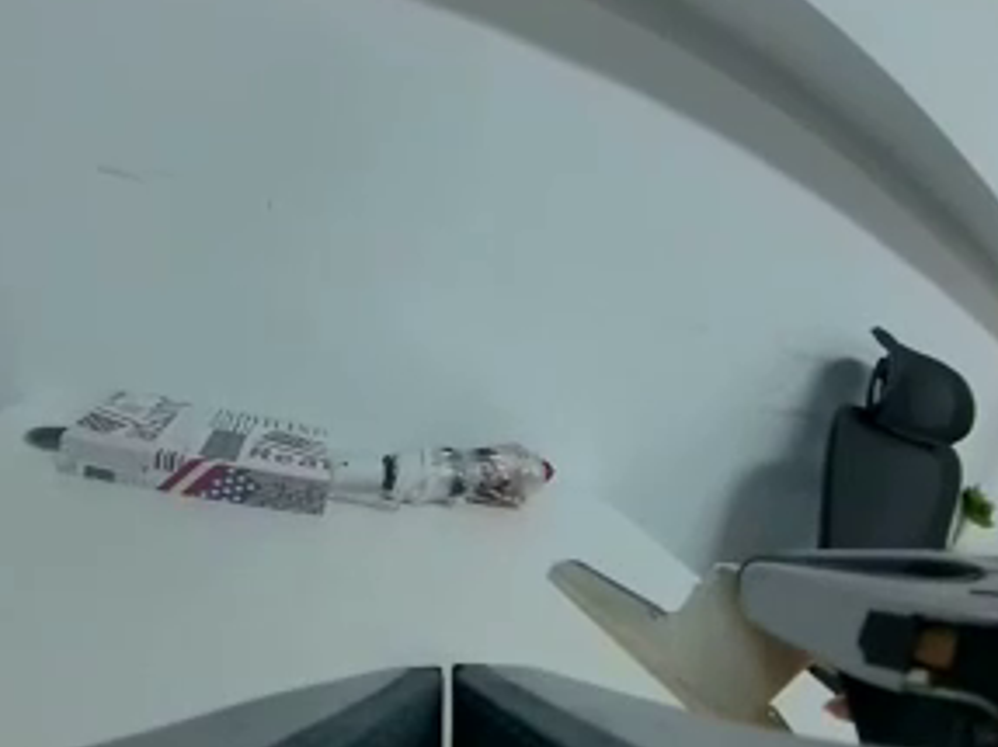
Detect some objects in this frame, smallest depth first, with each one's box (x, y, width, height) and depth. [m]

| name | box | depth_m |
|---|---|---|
| clear plastic bottle | [334, 445, 219, 62] | 0.600 |
| black office chair | [821, 330, 156, 219] | 0.730 |

